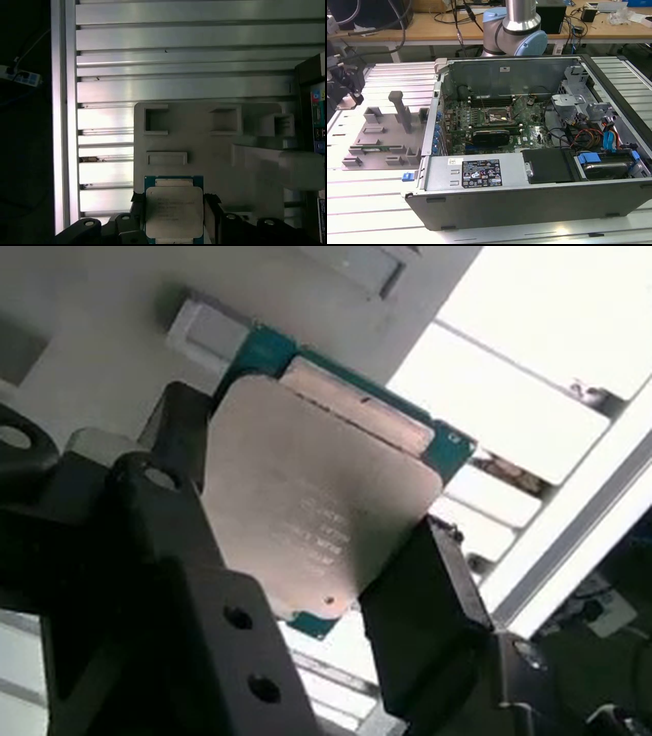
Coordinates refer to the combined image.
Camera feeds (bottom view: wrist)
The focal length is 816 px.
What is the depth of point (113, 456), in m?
0.123
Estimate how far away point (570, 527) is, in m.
0.319
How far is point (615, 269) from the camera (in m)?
0.266
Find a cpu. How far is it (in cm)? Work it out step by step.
Location: (318, 497)
Endpoints: (210, 418), (399, 544)
Size in the image = √((399 − 210)² + (544 − 418)²) = 227 px
True size ≈ 4.3 cm
Depth = focal length × true size / size in the image = 816 × 4.3 / 227 = 15.5 cm
